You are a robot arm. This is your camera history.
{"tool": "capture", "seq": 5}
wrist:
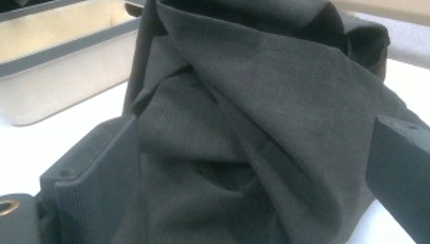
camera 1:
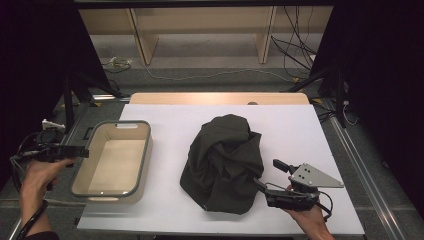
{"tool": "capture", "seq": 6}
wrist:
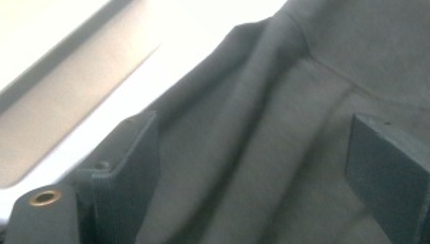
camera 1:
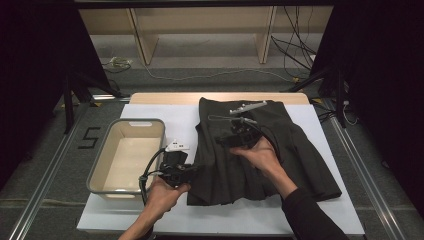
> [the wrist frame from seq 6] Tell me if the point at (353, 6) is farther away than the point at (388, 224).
Yes.
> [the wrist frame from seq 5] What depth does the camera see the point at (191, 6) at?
About 0.190 m.
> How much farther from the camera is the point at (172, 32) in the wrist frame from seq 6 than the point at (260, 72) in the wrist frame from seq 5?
0.181 m.
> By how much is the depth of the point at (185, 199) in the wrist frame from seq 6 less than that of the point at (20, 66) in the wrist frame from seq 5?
0.160 m.
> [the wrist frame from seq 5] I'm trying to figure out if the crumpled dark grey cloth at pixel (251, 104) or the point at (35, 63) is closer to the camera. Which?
The crumpled dark grey cloth at pixel (251, 104).
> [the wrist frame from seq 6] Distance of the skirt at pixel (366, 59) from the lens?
About 0.232 m.
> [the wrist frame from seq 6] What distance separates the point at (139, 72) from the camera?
About 0.332 m.
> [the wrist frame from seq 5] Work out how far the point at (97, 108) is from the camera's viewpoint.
About 0.419 m.
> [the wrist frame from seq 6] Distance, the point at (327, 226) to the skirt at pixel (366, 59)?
About 0.131 m.
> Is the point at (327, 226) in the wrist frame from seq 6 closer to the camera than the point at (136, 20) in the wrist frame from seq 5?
Yes.
